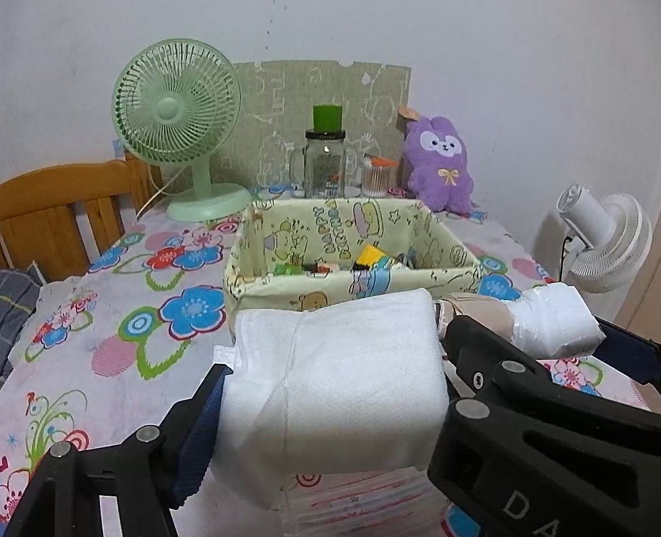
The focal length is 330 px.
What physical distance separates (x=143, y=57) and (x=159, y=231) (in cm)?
30.0

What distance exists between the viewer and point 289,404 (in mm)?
86

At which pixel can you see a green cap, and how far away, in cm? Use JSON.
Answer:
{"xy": [328, 119], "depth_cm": 52.0}

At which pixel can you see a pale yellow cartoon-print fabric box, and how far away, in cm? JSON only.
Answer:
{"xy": [353, 280], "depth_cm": 21.7}

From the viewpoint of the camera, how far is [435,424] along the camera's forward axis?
0.270 feet

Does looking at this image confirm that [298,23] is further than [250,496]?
Yes

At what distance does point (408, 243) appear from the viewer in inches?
14.56

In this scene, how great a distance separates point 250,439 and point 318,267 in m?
0.27

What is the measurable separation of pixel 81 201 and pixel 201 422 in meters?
0.85

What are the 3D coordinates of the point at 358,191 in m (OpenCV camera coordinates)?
(0.059, -0.162, 0.674)

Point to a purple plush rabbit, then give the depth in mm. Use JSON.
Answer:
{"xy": [439, 164], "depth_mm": 575}

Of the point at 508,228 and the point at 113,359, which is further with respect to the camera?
the point at 508,228

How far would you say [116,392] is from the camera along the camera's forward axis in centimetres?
22.9

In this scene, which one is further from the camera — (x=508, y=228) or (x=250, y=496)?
(x=508, y=228)

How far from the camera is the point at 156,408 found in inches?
8.75

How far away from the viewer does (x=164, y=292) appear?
0.36 meters

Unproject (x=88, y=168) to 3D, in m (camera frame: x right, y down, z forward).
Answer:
(-0.580, -0.251, 0.597)

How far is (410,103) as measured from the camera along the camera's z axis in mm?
625

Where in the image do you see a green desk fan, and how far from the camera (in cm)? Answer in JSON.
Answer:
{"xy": [177, 127], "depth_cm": 41.8}

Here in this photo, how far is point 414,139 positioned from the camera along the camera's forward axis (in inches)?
23.72

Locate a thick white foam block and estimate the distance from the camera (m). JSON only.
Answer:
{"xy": [333, 423], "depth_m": 0.083}

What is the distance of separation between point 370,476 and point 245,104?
67.9 centimetres
